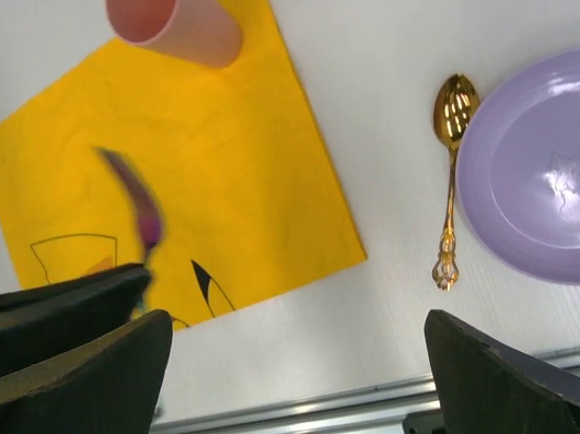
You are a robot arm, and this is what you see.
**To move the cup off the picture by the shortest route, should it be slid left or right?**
left

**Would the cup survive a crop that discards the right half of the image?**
yes

